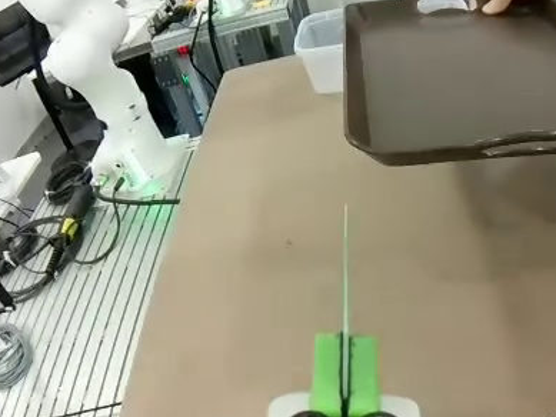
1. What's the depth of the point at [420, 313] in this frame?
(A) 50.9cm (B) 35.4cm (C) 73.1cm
A
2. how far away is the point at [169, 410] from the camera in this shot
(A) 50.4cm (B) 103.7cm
A
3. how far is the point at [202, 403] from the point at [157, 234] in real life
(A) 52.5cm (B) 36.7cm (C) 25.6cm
A
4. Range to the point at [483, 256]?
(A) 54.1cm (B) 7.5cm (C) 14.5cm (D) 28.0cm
A
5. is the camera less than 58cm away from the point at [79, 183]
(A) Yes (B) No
B
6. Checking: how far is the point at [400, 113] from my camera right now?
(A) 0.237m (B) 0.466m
B
